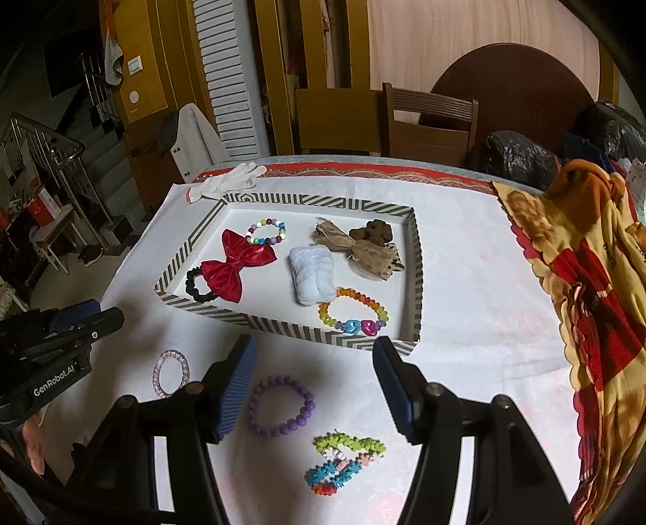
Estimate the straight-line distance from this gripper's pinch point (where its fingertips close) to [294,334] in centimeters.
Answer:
13.7

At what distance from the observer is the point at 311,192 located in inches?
18.41

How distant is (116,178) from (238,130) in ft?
6.165

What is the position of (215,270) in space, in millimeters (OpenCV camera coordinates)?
(-125, -7, 304)

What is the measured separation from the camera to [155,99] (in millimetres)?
742

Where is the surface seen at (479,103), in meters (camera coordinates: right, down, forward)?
(0.712, -0.735, 0.674)

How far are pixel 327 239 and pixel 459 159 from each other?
2.796ft

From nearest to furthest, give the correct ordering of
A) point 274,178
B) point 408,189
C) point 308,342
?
point 308,342, point 408,189, point 274,178

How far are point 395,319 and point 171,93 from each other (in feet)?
3.925

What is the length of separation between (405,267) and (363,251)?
0.222 feet

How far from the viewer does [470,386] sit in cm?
21.1

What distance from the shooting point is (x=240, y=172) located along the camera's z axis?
21.17 inches

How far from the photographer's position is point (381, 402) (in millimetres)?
217

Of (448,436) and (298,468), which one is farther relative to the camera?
(298,468)

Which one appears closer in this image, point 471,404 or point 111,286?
point 471,404

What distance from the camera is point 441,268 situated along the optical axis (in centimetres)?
32.1

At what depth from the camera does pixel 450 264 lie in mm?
324

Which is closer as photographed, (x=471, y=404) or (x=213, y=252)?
(x=471, y=404)

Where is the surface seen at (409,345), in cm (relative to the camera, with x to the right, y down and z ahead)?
(9.4, 6.7, 22.0)

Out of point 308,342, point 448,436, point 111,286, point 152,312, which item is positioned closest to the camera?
point 448,436

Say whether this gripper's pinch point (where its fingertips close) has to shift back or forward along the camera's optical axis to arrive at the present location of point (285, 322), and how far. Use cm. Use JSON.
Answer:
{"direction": "forward", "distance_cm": 11.4}

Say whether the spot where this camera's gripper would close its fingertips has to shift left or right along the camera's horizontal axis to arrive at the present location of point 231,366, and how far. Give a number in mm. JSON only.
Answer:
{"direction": "left", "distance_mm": 33}

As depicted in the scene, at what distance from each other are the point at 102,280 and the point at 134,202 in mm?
933

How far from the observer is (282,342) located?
0.882 feet

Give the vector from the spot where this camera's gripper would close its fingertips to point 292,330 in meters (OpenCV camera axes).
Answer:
(-0.021, 0.020, 0.124)

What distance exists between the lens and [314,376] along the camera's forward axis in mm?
241

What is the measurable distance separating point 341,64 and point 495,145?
0.712 m
